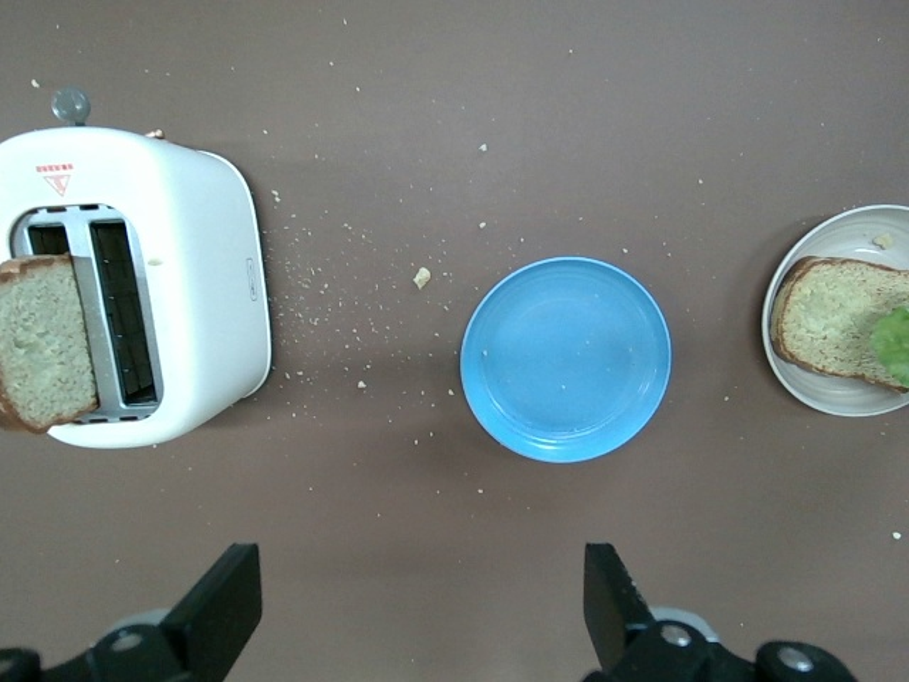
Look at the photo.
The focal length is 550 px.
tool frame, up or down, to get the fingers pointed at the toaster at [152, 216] Up.
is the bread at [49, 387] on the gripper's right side No.
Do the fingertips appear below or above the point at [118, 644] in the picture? Above.
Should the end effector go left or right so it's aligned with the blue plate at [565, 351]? Right.
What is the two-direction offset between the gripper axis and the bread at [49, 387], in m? Left 0.250 m, up 0.021 m.
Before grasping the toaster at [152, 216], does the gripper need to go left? Yes.
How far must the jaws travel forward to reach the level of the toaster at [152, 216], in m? 0.207 m.
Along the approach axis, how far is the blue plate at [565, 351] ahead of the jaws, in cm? 37.1 cm.
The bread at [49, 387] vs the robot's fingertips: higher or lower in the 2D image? Higher.
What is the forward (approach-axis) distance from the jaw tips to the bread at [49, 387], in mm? 183 mm.
